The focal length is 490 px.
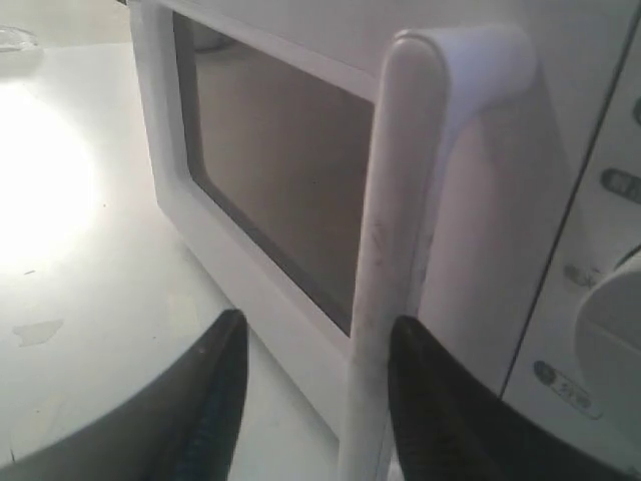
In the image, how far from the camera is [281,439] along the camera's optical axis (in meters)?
0.278

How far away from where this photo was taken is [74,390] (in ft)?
0.990

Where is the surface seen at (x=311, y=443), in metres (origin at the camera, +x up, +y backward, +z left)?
(-0.124, -0.276, 0.004)

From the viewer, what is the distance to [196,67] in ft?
1.070

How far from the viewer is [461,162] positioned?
120mm

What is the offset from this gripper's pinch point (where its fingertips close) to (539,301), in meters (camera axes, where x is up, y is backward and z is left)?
(0.012, -0.002, -0.055)

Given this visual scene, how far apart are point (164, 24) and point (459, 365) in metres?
0.315

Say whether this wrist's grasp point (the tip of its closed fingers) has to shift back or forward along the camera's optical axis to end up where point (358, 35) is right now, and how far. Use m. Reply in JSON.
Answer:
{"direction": "forward", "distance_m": 0.032}

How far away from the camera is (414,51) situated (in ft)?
0.322

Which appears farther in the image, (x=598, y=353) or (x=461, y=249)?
(x=461, y=249)

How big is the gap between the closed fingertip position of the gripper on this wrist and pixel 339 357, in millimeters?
126

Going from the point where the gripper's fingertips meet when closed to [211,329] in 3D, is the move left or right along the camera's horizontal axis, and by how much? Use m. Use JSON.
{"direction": "left", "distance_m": 0.022}

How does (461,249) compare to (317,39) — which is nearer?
(461,249)

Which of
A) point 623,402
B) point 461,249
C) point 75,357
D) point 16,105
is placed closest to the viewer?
point 623,402

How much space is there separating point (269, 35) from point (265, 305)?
16.0cm

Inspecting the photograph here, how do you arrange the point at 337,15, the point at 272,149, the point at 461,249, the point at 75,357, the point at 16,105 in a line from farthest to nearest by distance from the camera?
the point at 16,105 > the point at 75,357 > the point at 272,149 > the point at 337,15 > the point at 461,249

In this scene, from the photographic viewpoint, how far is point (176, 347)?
1.096ft

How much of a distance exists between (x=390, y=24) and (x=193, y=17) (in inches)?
6.53

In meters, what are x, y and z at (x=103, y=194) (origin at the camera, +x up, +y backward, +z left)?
(0.025, -0.511, 0.221)

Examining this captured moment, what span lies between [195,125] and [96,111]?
44.2 cm

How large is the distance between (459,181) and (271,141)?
0.152 metres

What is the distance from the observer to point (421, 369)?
3.59 inches

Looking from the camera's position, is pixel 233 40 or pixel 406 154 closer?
pixel 406 154

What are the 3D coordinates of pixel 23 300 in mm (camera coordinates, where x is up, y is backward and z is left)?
(-60, -369, 219)

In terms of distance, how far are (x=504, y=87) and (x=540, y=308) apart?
5.5 cm

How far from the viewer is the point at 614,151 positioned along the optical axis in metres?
0.097

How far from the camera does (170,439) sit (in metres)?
0.066
